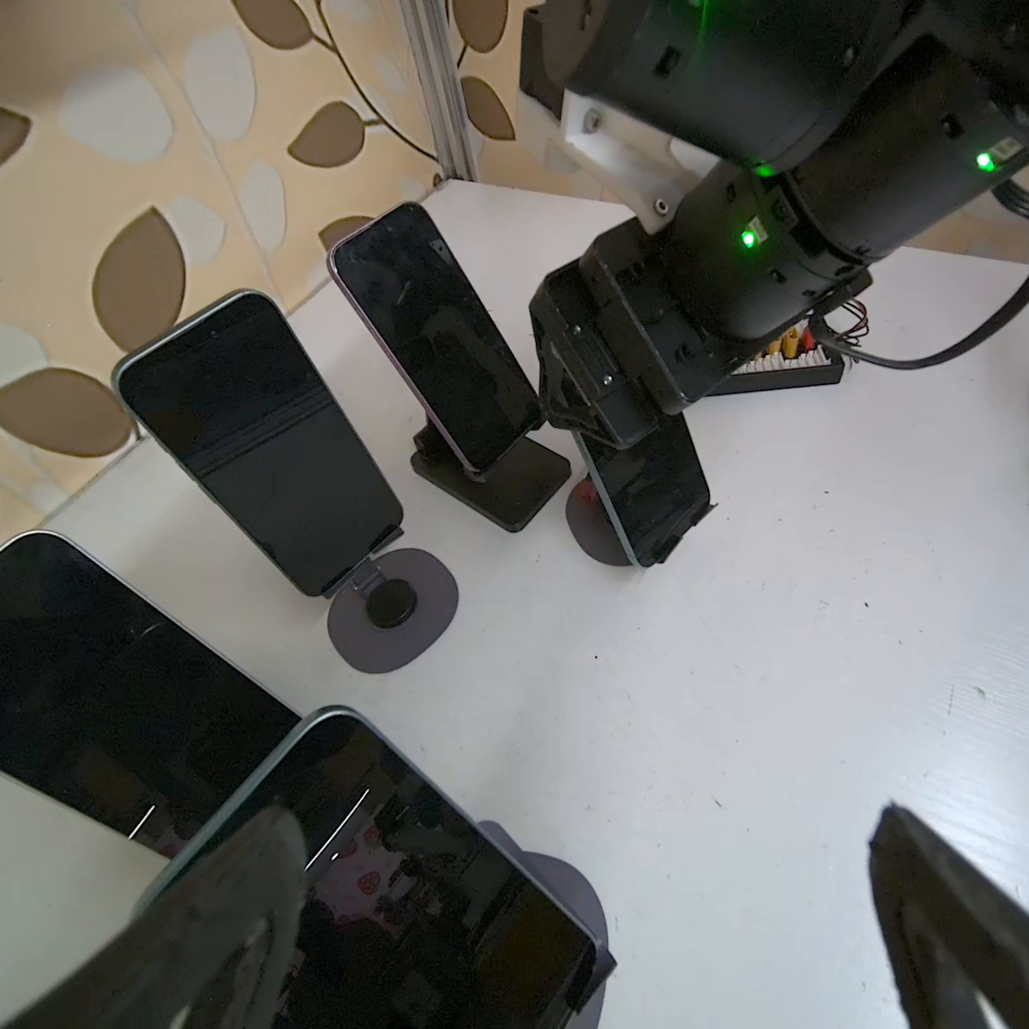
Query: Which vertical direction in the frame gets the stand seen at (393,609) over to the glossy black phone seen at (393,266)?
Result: up
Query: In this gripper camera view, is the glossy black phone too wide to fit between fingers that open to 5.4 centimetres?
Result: Yep.
